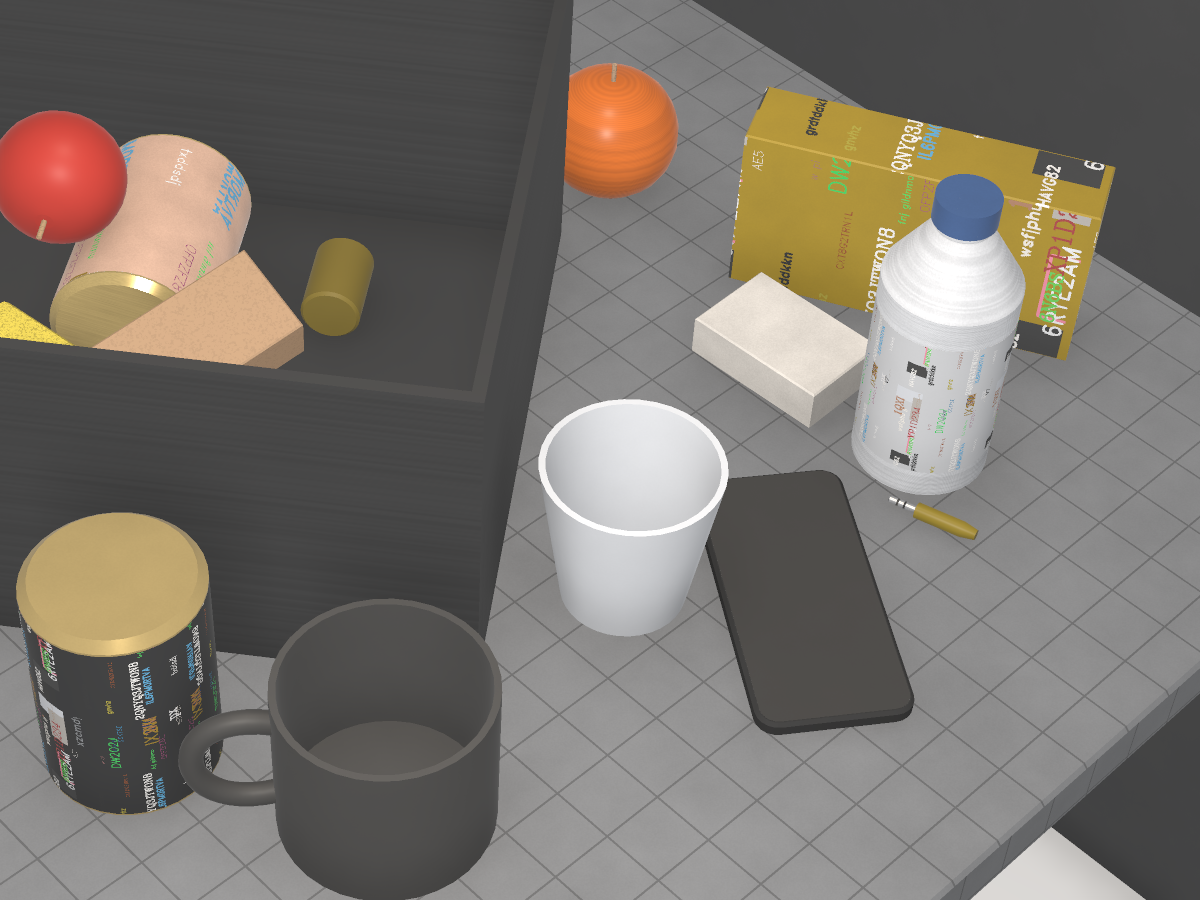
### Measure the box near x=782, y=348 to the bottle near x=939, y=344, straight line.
Approx. 0.118m.

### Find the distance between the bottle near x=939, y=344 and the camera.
Approx. 1.110m.

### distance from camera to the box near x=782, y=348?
Approx. 1.210m.

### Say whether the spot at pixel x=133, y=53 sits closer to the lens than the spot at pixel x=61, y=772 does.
Nope.

